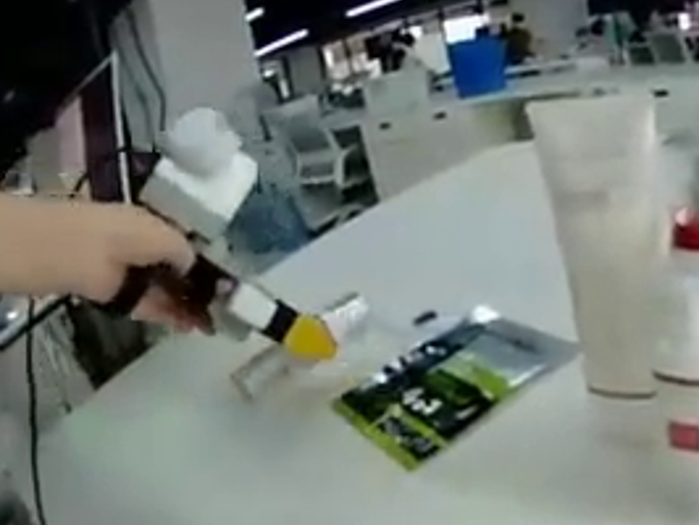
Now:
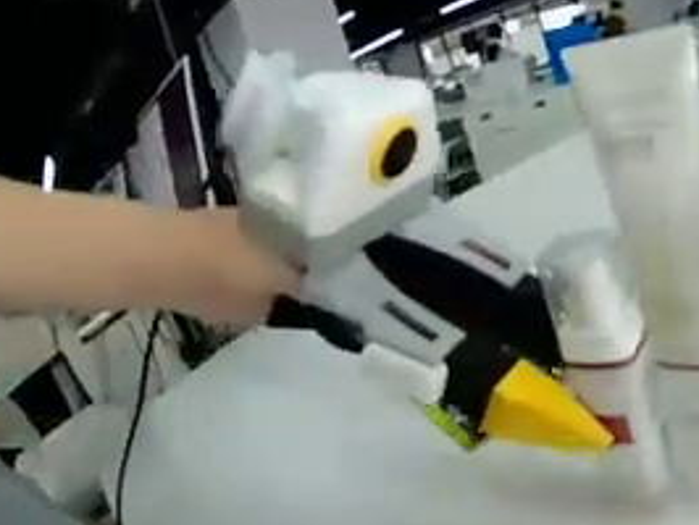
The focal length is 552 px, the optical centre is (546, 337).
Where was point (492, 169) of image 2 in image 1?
[391, 182]
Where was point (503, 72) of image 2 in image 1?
[406, 81]
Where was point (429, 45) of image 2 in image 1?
[331, 48]
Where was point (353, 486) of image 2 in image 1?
[299, 507]
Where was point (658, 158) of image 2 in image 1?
[610, 212]
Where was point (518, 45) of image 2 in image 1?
[420, 54]
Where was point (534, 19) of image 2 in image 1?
[437, 27]
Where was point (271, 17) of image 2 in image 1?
[183, 9]
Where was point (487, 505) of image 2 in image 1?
[438, 523]
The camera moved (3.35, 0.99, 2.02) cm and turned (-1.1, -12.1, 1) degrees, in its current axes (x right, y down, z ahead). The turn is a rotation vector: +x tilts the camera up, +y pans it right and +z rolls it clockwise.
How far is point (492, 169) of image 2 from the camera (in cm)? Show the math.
Match in image 1: (391, 182)
Lens distortion: too large to triangulate
Estimated depth ≈ 309.5 cm
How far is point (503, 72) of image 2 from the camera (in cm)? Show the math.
Match in image 1: (406, 81)
Lens distortion: too large to triangulate
Estimated depth ≈ 300.2 cm
